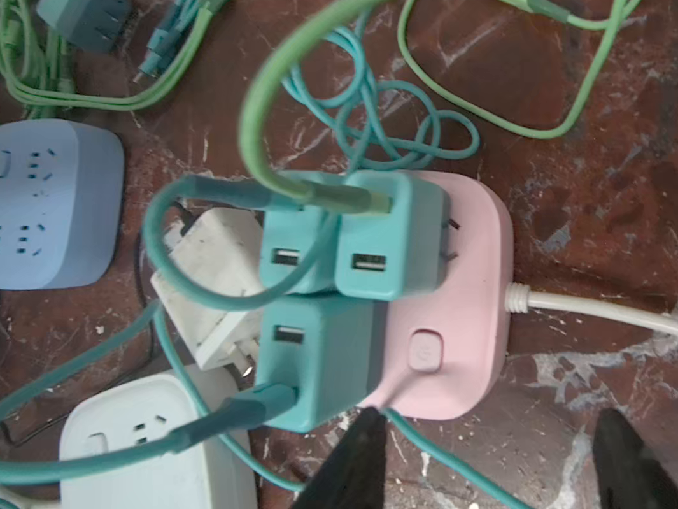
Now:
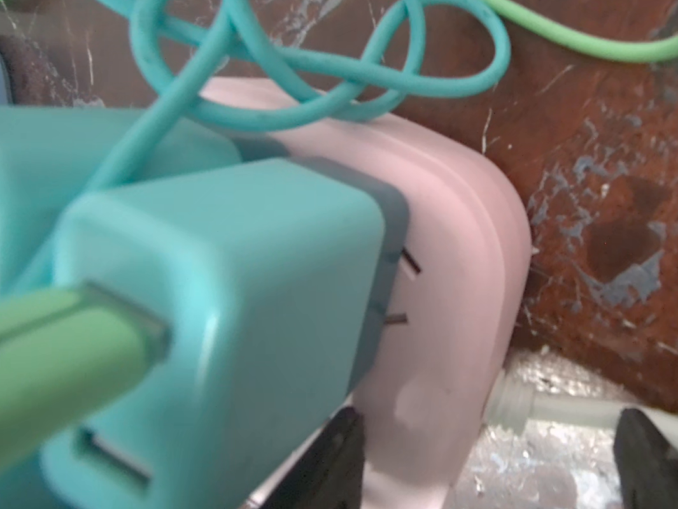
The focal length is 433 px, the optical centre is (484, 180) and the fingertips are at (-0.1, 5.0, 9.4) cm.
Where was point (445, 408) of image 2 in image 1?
[483, 292]
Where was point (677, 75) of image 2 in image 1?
[568, 138]
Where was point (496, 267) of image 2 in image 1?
[499, 221]
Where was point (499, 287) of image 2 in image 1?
[501, 232]
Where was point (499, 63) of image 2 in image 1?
[475, 143]
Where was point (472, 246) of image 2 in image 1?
[486, 208]
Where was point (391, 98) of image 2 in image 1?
[428, 159]
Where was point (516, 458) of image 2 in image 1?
[501, 358]
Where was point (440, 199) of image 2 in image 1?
[466, 187]
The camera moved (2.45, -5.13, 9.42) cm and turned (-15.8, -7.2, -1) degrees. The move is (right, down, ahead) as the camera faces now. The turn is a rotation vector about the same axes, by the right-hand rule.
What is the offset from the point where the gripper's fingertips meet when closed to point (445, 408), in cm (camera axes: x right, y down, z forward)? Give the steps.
Match in image 1: (483, 292)
Lens distortion: small
Corrected for the turn = (483, 292) rotated by (15.8, 7.2, 1) degrees = (536, 171)
Parallax in y = 171 - 408 = -237 px
Pixels from centre = 171 - 180 = -9 px
Depth = (focal length × move down - pixels from centre × move ahead) / parallax = (433 × (-5.13) - (-9) × 9.42) / (-237) = (-2221.29 - (-84.78)) / (-237) = -2136.51 / (-237) = 9.0 cm
Right of the camera ≈ -0.8 cm
Down from the camera ≈ 4.4 cm
From the fingertips = (right, down, depth) - fingertips = (-0.8, 4.4, 9.0) - (-0.1, 5.0, 9.4) = (-0.7, -0.6, -0.4) cm
Is that point where the fingertips would close? yes
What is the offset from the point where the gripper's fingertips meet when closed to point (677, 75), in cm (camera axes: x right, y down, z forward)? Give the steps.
Match in image 1: (568, 138)
Lens distortion: small
Corrected for the turn = (568, 138) rotated by (15.8, 7.2, 1) degrees = (637, 9)
Parallax in y = 9 - 75 = -66 px
Pixels from centre = 9 - 180 = -171 px
Depth = (focal length × move down - pixels from centre × move ahead) / parallax = (433 × (-5.13) - (-171) × 9.42) / (-66) = (-2221.29 - (-1610.82)) / (-66) = -610.47 / (-66) = 9.2 cm
Right of the camera = (x - centre x) × depth / focal length = (677 - 484) × 9.2 / 433 = 4.1 cm
Down from the camera = (y - centre y) × depth / focal length = (75 - 180) × 9.2 / 433 = -2.2 cm
From the fingertips = (right, down, depth) - fingertips = (4.1, -2.2, 9.2) - (-0.1, 5.0, 9.4) = (4.2, -7.2, -0.2) cm
Is that point where the fingertips would close? no
